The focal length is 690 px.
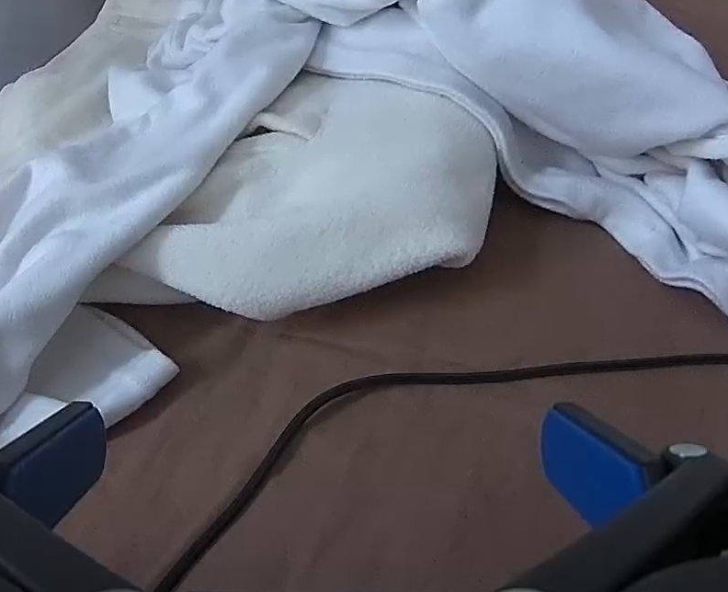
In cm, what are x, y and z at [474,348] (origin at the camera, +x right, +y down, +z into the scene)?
(4.8, 2.3, 29.6)

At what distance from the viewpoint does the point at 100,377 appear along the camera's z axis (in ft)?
0.965

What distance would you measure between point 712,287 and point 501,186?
128 millimetres

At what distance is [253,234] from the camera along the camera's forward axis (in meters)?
0.288

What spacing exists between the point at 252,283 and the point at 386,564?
0.127 m

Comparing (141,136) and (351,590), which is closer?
(351,590)

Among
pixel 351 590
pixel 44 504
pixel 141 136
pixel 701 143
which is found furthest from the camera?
pixel 141 136

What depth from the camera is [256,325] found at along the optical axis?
315mm

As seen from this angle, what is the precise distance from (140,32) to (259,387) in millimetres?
318

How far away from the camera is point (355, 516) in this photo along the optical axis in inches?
9.82

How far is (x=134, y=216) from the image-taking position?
28.4 centimetres

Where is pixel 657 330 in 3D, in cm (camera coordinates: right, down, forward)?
(13.3, 1.7, 29.2)

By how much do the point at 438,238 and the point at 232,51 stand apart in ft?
0.485

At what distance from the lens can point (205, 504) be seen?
256mm

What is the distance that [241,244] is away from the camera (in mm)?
287

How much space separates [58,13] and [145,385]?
0.956 meters

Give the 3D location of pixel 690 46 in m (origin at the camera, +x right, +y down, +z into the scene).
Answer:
(0.165, -0.121, 0.298)

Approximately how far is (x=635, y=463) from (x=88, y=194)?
0.836 ft

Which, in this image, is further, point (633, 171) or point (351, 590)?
point (633, 171)

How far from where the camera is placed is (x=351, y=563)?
236 mm

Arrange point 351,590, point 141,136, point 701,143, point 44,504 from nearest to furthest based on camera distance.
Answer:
point 44,504
point 351,590
point 701,143
point 141,136

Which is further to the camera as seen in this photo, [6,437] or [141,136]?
[141,136]

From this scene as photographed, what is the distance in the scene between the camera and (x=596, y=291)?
1.018 feet
